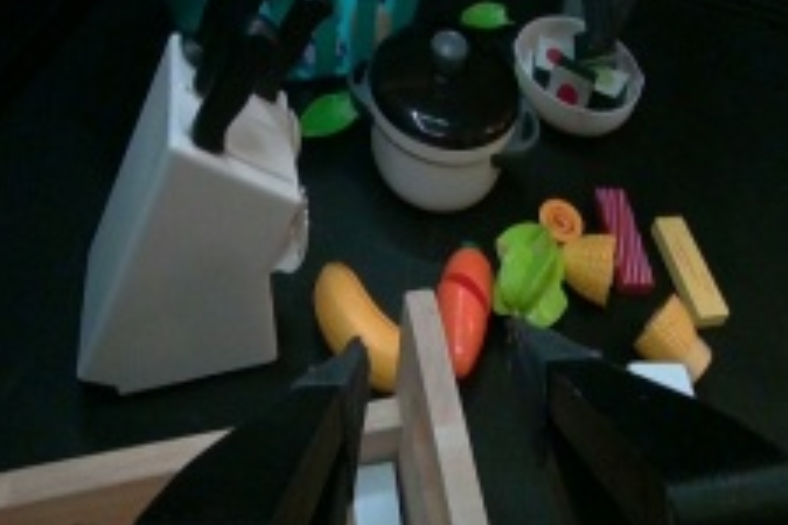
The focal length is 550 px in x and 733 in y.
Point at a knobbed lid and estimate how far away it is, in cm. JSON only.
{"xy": [450, 89], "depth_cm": 38.3}
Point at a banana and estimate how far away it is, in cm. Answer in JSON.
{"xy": [344, 309], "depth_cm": 33.4}
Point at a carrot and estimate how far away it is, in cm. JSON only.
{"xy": [467, 281], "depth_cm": 34.9}
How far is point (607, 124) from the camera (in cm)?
47.6
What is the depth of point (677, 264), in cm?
41.3
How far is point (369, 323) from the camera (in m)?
0.331
